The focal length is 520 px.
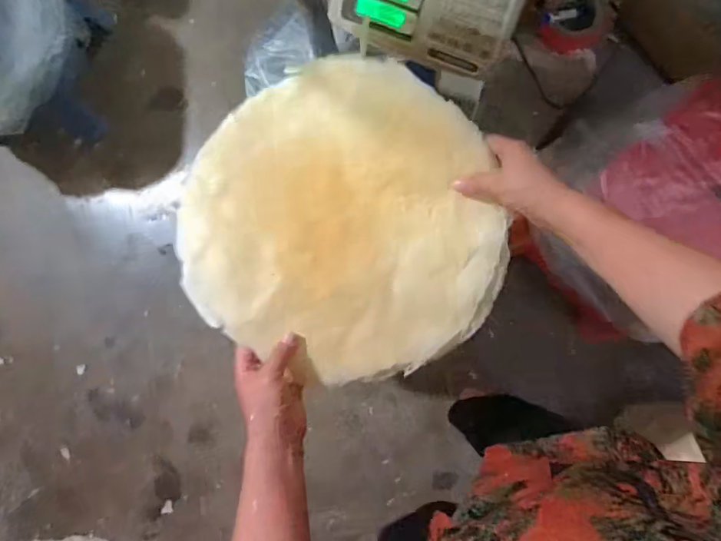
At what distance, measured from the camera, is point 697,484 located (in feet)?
0.97

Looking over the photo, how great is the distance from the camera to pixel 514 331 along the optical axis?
123.3cm

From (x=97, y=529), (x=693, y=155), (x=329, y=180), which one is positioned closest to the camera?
(x=329, y=180)

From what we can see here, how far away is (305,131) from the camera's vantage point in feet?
2.04

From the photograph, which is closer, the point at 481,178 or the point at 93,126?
the point at 481,178

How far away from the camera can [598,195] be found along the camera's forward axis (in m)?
0.84

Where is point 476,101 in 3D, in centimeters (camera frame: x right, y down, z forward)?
(25.6, -37.1, 114.2)

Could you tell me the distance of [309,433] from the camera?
135.0 centimetres

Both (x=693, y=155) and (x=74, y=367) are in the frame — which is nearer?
(x=693, y=155)

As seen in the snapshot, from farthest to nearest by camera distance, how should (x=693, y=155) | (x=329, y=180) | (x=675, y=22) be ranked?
(x=675, y=22) → (x=693, y=155) → (x=329, y=180)

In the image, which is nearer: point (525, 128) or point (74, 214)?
point (525, 128)

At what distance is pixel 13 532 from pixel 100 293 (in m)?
0.63

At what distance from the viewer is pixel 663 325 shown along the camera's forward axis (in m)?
0.44

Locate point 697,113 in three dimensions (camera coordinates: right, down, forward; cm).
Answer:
(53.9, -25.1, 82.8)

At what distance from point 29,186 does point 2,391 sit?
54.4 centimetres

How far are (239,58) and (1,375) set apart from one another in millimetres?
1050

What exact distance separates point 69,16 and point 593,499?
4.654ft

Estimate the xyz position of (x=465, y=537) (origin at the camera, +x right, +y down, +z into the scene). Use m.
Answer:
(0.075, 0.191, 0.371)

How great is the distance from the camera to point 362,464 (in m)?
1.31

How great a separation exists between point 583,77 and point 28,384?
149.9 centimetres

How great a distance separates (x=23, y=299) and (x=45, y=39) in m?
0.65

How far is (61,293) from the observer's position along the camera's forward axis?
4.415 feet

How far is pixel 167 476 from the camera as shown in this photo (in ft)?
4.30
